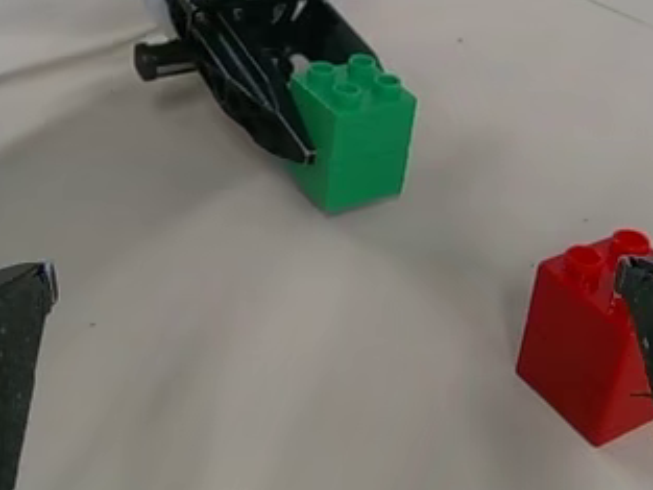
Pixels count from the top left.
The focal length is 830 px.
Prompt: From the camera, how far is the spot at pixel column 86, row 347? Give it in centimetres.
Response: about 22.8 centimetres

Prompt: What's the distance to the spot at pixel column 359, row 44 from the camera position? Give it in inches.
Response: about 12.4 inches

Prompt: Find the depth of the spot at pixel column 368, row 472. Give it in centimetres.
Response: about 19.5 centimetres

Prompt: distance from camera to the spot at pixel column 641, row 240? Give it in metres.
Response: about 0.209 metres

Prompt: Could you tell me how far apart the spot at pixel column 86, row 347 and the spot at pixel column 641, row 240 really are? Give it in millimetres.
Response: about 149 millimetres

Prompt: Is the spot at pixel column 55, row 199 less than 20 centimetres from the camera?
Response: no

